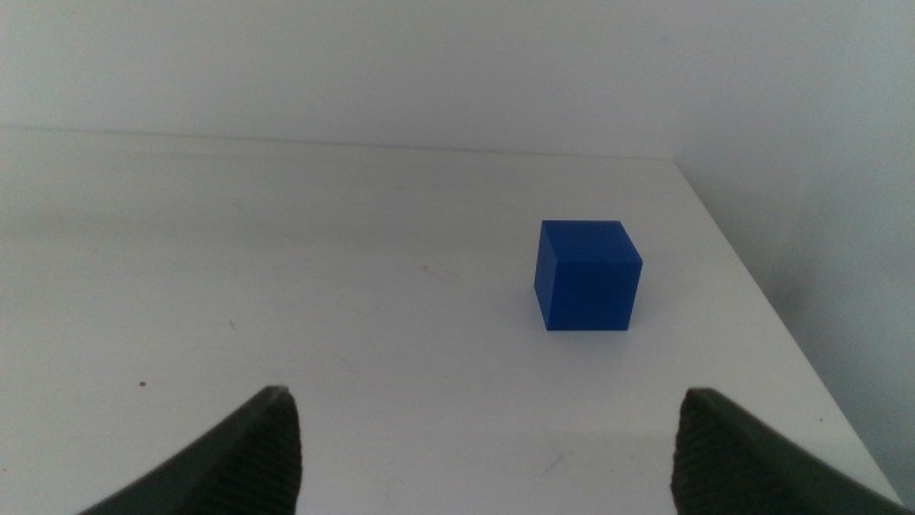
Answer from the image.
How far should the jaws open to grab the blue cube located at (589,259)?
6.8 centimetres
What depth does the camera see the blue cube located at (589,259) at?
37.8 centimetres
